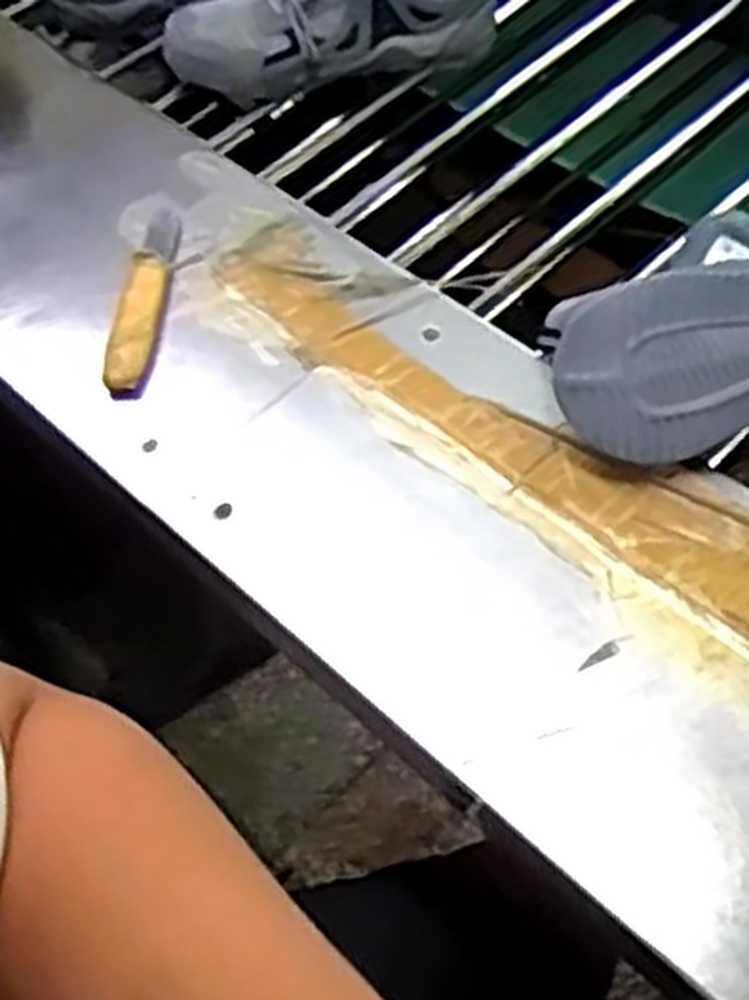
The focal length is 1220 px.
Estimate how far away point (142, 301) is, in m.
0.80
